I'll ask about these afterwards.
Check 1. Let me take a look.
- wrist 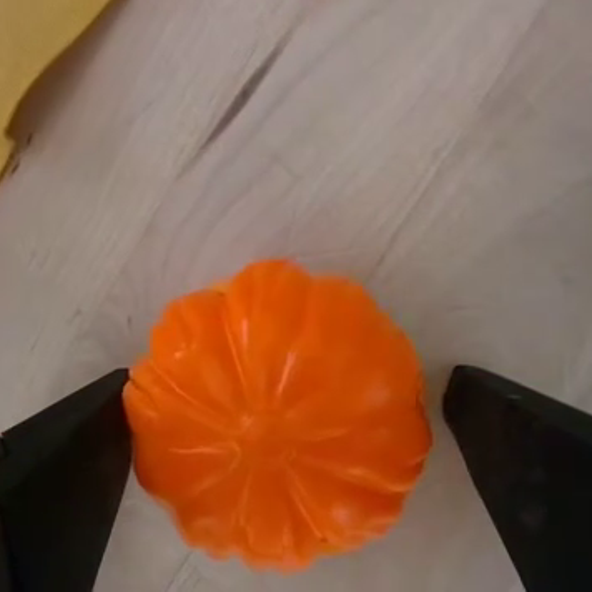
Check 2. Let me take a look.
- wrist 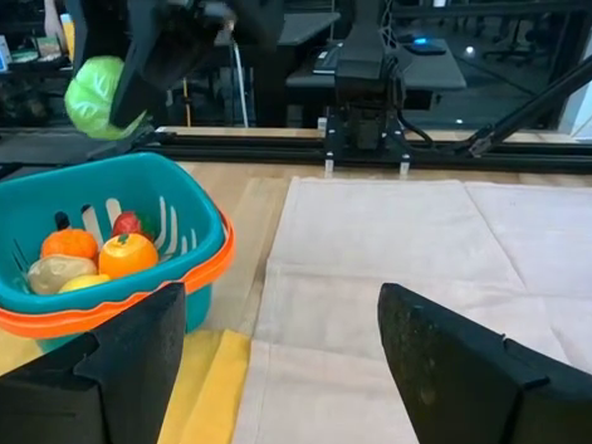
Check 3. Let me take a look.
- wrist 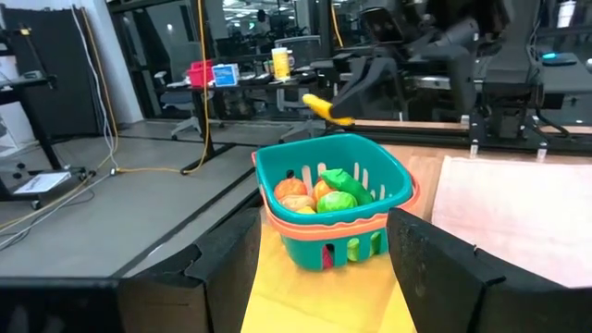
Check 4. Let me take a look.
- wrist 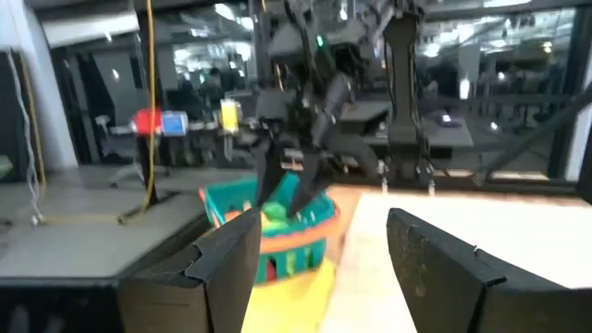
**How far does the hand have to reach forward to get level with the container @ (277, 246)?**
0.220 m

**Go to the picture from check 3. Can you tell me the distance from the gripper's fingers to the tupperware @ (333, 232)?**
0.174 m

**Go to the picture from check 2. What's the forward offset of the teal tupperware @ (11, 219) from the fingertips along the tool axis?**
0.253 m

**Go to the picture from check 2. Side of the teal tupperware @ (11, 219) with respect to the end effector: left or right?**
left

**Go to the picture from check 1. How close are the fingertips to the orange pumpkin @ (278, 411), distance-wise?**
0.032 m

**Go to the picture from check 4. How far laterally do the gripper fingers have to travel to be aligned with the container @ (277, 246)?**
left by 0.038 m

